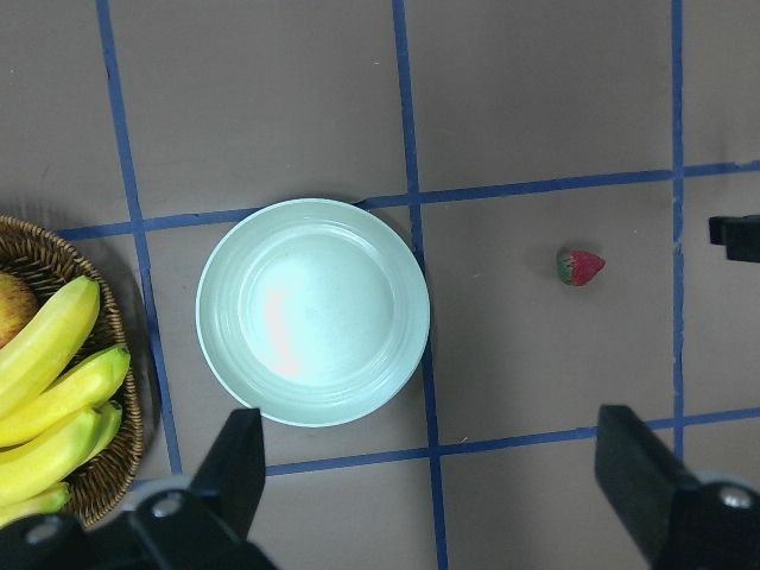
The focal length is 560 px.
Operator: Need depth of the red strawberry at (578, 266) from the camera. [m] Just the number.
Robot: 0.47
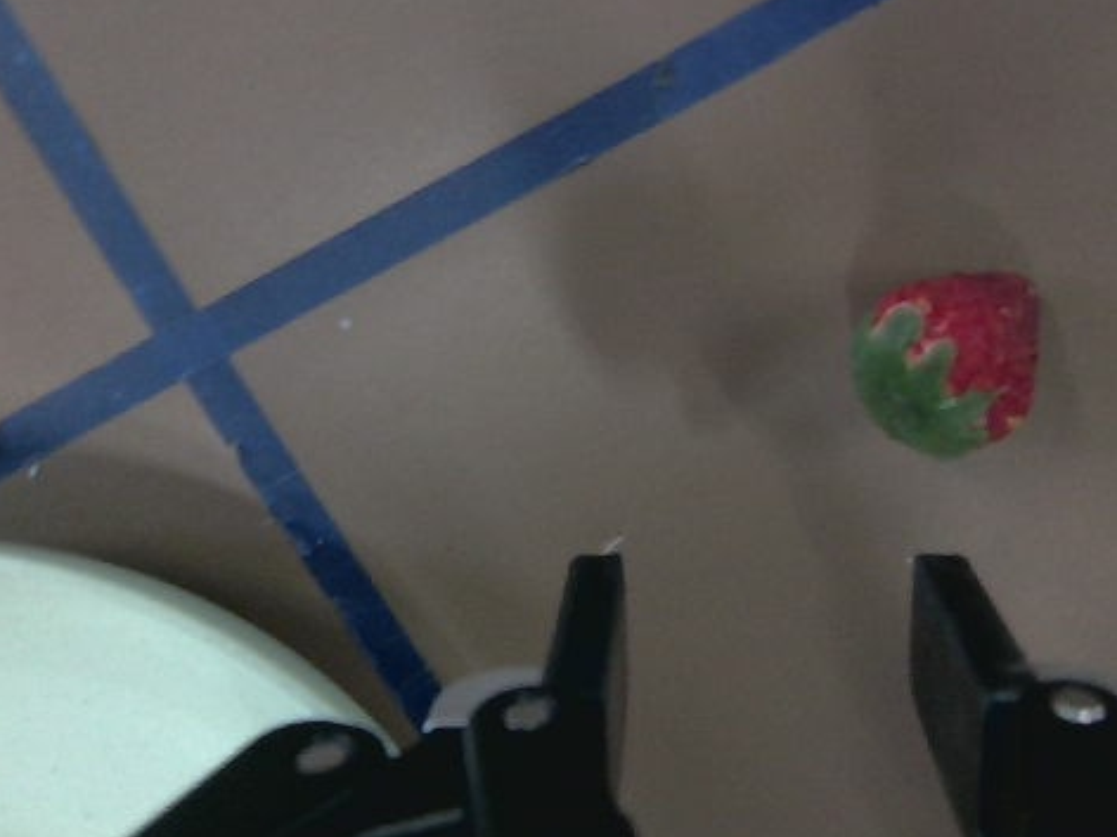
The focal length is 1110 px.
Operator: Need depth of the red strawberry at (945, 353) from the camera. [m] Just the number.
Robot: 0.18
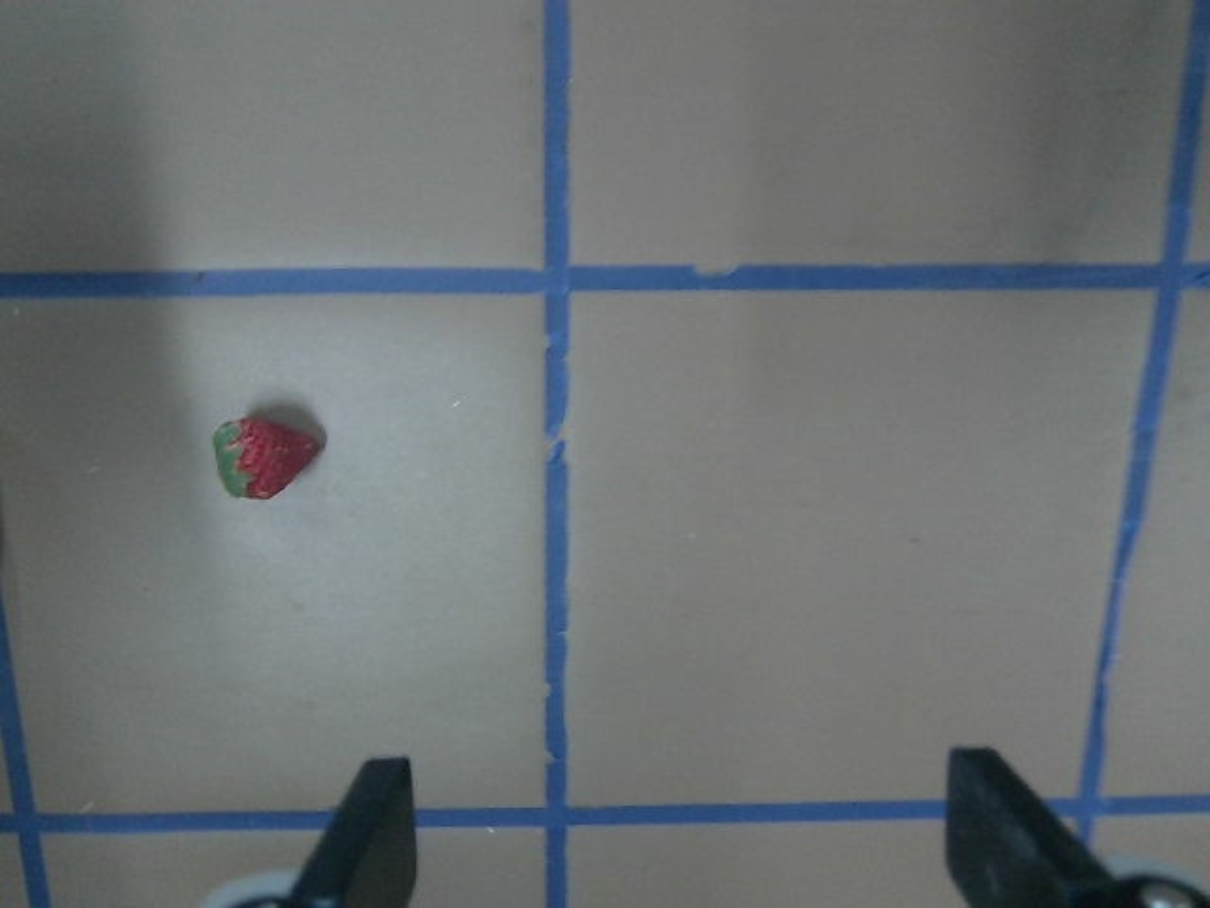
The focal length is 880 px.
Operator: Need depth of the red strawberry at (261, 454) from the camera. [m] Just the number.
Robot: 0.35
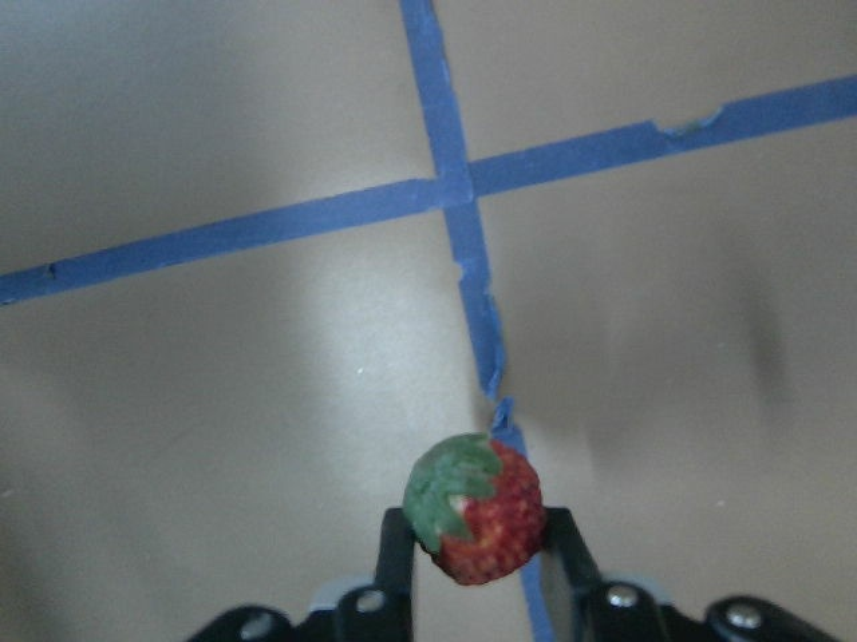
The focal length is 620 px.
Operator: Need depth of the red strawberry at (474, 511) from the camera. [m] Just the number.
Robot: 0.13
